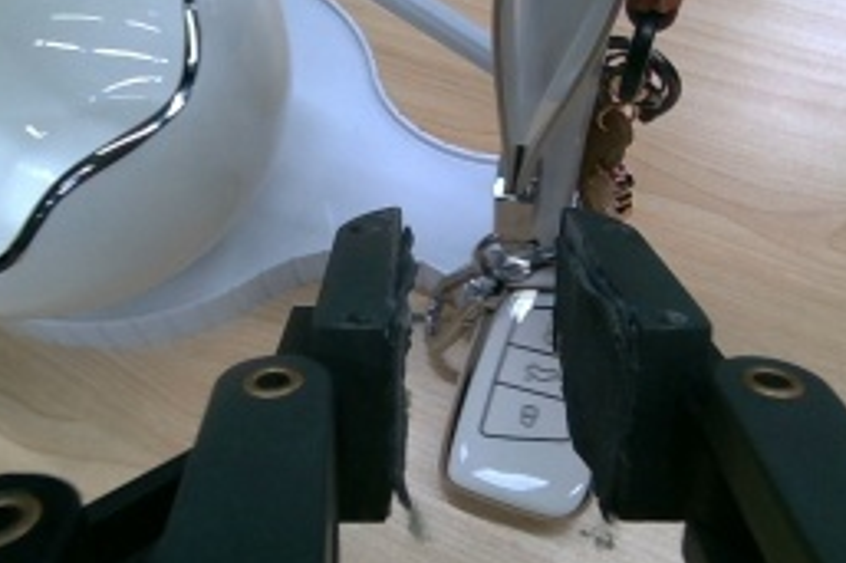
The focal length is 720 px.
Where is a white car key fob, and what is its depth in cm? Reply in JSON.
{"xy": [515, 465], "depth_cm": 17.9}
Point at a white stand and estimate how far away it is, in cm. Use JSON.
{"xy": [360, 162], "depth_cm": 24.0}
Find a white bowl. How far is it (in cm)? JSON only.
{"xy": [11, 57], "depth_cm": 23.0}
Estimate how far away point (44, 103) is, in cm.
23.7
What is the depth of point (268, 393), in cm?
7.0
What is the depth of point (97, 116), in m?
0.237
